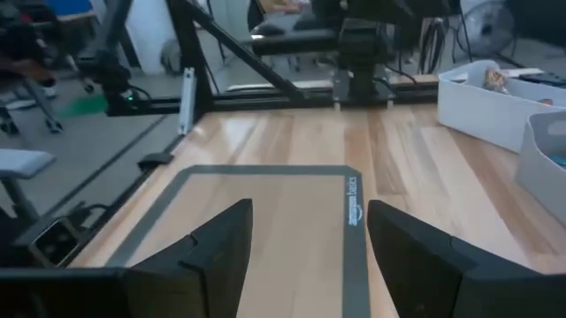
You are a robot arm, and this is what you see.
Tell me the distance from the viewpoint to the point at <505, 24>. Give it in cm.
Answer: Approximately 301.4 cm
Tell me the distance from the viewpoint to the point at <405, 276>. Give it in cm.
Answer: Approximately 8.0 cm
Tell me the distance from the viewpoint to the point at <108, 215>. Give it in cm.
Answer: Approximately 40.2 cm
Tell me the distance from the viewpoint to the point at <401, 222>. Give it in cm.
Answer: Approximately 8.5 cm
